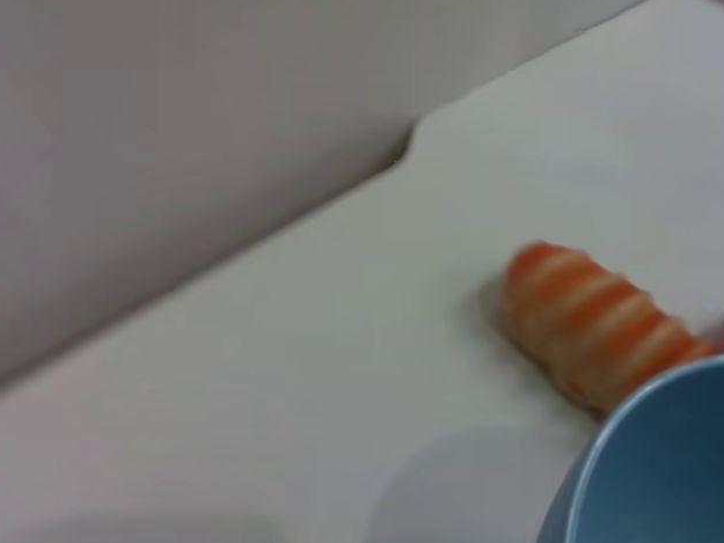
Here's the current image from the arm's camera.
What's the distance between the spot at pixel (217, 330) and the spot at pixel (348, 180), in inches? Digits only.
6.2

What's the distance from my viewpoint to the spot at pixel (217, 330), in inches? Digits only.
13.0

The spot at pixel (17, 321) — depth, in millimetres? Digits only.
314

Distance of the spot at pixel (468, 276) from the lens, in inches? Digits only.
14.9

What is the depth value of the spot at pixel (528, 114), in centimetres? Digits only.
49.5

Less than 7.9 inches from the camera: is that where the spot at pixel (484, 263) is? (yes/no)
No

